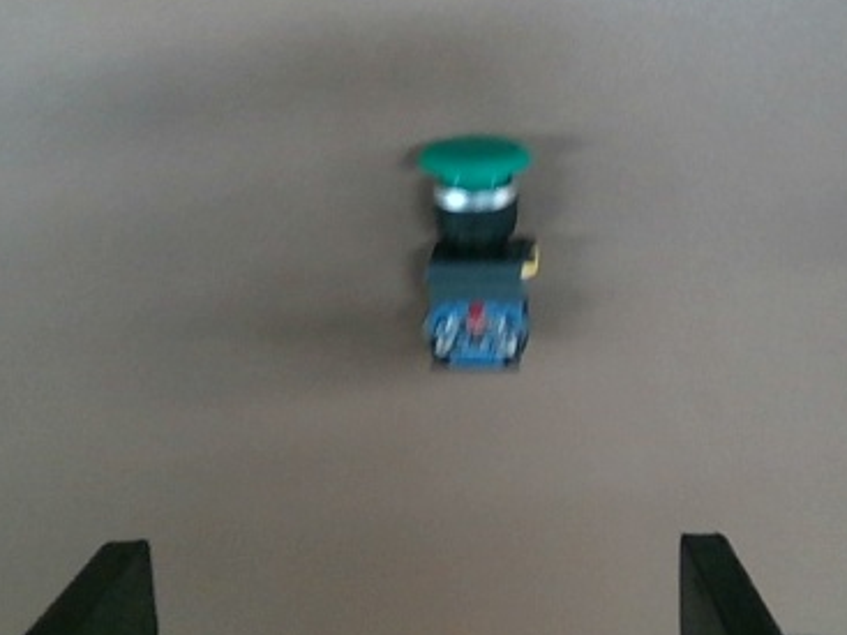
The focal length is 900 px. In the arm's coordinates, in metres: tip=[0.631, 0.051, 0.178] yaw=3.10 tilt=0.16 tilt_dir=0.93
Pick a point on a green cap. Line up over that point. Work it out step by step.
Green cap: at (467, 160)
Where the gripper would land: (479, 293)
Error right in the picture ≈ -0.005 m
Error up in the picture ≈ 0.046 m
Picture right, in the arm's axes = (cos(yaw), sin(yaw)) = (cos(3.10), sin(3.10)) = (-0.999, 0.042)
Picture up, in the arm's axes = (-sin(yaw), cos(yaw)) = (-0.042, -0.999)
Move = error right * picture right + error up * picture up = -0.005 * (-0.999, 0.042) + 0.046 * (-0.042, -0.999) = (0.003, -0.046) m
Target = tip + move = (0.631, 0.051) + (0.003, -0.046) = (0.634, 0.005) m
Distance to move = sqrt(0.003^2 + (-0.046)^2) = 0.046 m
Lined up before the move (within 0.02 m)? 0.046 >= 0.02, so no
